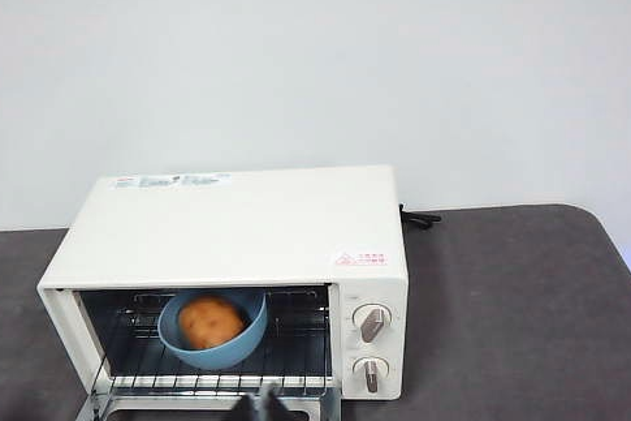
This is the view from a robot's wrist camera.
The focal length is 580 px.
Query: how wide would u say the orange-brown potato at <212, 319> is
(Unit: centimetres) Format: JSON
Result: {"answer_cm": 6.3}
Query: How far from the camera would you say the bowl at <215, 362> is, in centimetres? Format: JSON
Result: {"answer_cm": 62.4}
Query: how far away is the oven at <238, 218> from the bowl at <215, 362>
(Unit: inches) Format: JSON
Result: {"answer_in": 6.1}
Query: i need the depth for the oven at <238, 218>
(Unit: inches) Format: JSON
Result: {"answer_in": 24.5}
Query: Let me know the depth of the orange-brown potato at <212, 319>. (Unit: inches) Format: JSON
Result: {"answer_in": 23.7}
